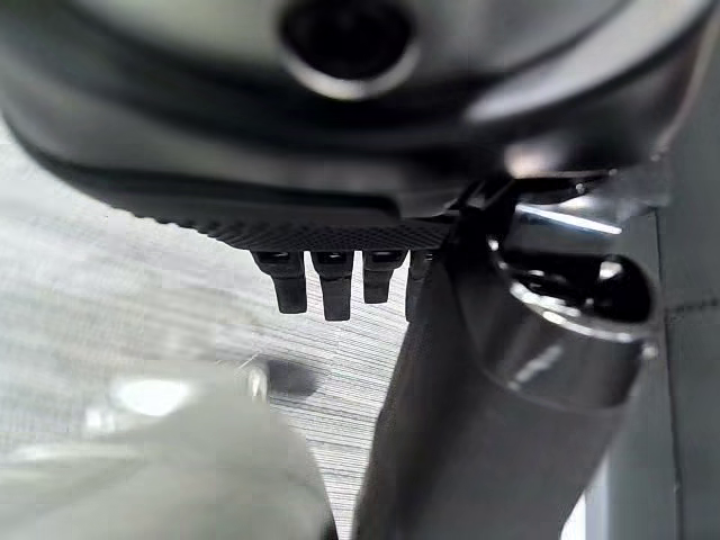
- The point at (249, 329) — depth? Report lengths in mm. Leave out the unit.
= 538
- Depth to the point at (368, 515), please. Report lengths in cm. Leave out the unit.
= 9.3
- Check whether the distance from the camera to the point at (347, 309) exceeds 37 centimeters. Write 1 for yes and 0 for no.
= 0
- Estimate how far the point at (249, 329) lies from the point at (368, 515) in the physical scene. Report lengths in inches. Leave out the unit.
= 19.3
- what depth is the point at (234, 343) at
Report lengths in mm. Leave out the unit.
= 529
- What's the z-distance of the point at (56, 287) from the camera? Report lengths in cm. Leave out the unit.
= 47.5
